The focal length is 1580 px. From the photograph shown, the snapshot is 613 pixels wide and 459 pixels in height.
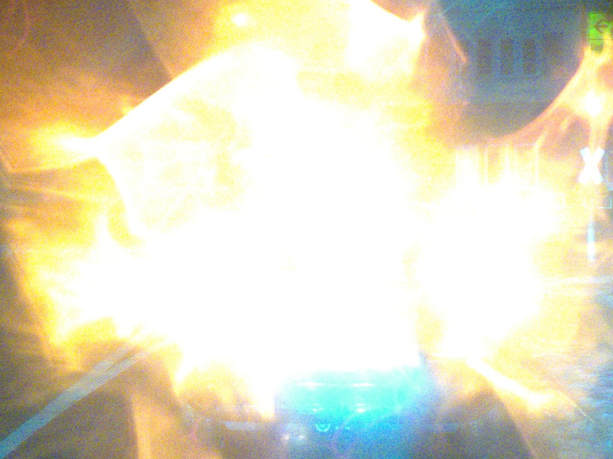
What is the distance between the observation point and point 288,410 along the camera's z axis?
26.1ft

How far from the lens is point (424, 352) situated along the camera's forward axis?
7959 mm

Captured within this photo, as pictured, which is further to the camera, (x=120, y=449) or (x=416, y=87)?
(x=416, y=87)

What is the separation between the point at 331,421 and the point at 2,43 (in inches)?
2651

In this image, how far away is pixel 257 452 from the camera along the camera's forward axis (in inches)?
314

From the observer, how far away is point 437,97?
53.3 metres

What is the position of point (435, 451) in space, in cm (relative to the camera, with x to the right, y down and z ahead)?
(66, 113, 802)

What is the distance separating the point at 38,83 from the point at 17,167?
16.5 metres

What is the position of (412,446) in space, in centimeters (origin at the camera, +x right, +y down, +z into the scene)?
(54, 110, 802)

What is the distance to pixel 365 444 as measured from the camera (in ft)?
26.0

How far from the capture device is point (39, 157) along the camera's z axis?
55360 mm

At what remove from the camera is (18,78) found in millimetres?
71600

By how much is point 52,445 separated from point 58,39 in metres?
66.4

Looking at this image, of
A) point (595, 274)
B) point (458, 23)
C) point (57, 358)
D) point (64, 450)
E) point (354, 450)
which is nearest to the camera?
point (354, 450)

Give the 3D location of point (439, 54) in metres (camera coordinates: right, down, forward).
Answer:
(4.50, -5.89, 53.19)

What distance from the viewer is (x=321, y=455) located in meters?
7.95

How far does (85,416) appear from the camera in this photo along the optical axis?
1049 centimetres

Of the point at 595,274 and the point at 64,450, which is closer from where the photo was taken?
the point at 64,450

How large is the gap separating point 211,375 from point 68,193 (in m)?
47.4

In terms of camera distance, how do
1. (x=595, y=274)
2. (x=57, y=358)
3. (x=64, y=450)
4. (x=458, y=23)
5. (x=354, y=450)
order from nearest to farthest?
(x=354, y=450) → (x=64, y=450) → (x=57, y=358) → (x=595, y=274) → (x=458, y=23)

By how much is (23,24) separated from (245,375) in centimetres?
6804

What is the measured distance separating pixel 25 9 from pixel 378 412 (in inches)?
2734

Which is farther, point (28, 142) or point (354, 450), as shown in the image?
point (28, 142)
